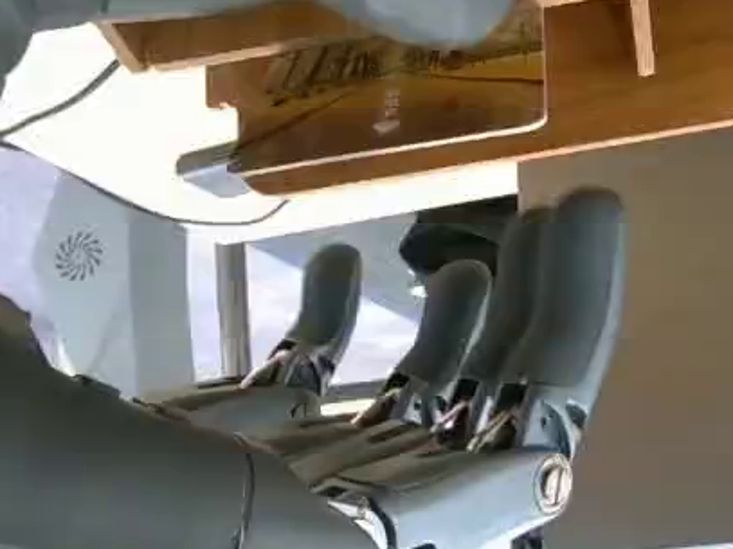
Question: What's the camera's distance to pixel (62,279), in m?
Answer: 1.506 m.

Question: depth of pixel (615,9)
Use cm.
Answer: 16.8 cm.

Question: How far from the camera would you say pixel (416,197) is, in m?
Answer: 0.593 m.

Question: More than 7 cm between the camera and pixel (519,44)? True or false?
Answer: True.

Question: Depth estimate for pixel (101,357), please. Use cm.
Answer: 144.9 cm.

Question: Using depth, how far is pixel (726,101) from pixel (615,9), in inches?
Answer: 1.3 in.

